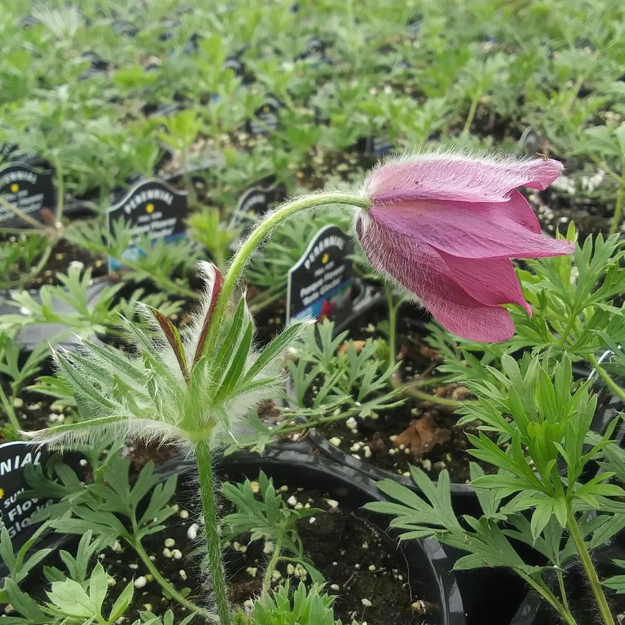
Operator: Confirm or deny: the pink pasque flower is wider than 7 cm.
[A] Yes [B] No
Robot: [B]
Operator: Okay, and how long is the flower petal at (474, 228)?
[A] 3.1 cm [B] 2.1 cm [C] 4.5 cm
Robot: [C]
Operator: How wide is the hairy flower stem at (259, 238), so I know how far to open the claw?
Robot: 0.3 cm
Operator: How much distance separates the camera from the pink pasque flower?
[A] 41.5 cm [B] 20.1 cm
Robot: [B]
